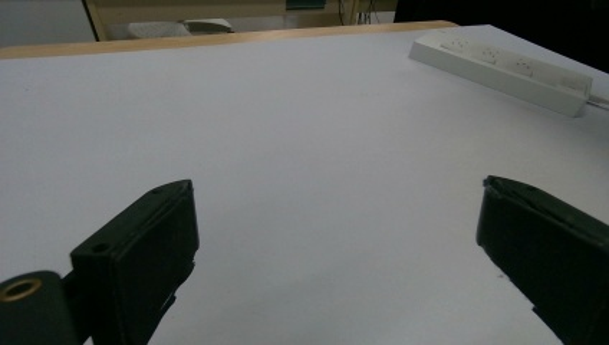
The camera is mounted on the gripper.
The power strip at (503, 66) — depth?

around 388 mm

Which one is deeper in the image, pixel (253, 220) or pixel (29, 127)?

pixel (29, 127)

How far does pixel (107, 74) lie from the point of view of this shot?

around 329 mm

Which one is less deep in the scene, pixel (280, 114) or pixel (387, 260)?

pixel (387, 260)

Which one is more in the foreground, pixel (19, 260) or pixel (486, 58)?

pixel (19, 260)

how far is it pixel (107, 74) to the power strip at (503, 66)

around 464 mm

